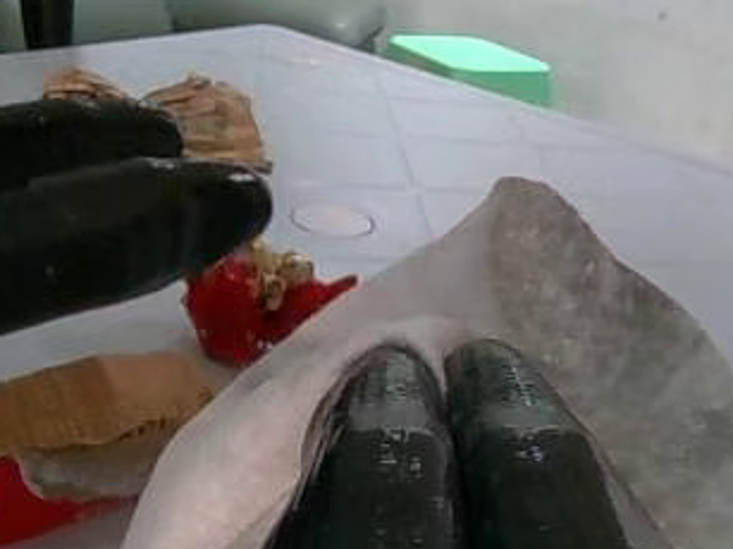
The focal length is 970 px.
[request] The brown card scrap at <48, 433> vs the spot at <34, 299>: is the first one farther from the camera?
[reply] yes
